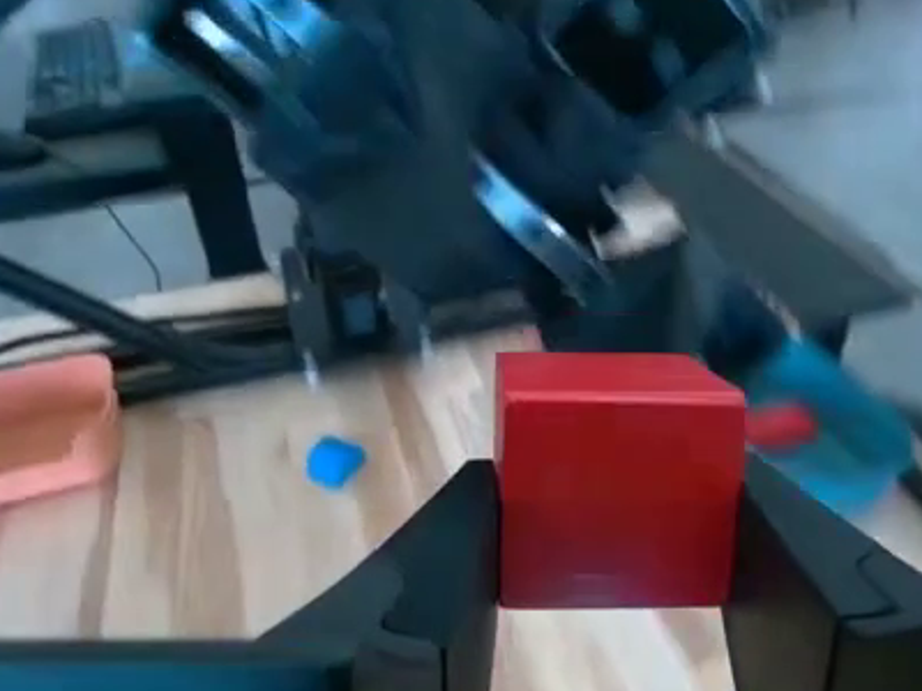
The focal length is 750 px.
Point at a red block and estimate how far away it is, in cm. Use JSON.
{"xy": [621, 422], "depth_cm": 9.0}
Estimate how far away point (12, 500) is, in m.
0.578
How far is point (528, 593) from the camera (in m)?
0.097
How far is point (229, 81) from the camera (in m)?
0.170
